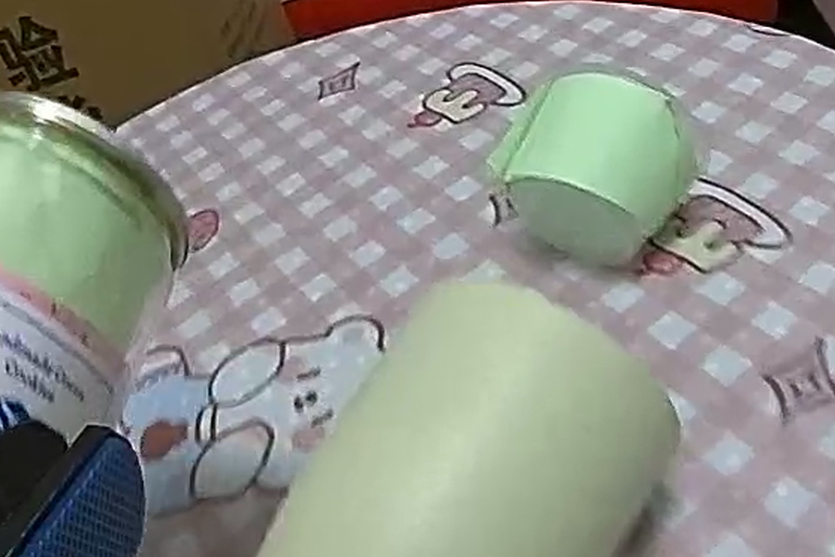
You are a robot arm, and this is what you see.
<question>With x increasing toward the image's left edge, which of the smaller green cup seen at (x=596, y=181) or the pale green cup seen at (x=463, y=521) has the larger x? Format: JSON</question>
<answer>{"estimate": "the pale green cup"}</answer>
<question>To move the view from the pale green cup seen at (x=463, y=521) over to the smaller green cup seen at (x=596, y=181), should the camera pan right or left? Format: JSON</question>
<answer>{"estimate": "right"}</answer>
